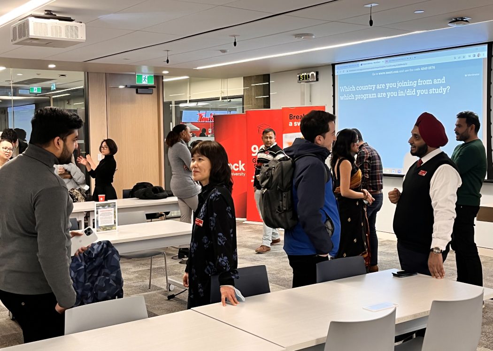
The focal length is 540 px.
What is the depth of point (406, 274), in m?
3.350
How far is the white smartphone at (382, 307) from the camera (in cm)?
272.8
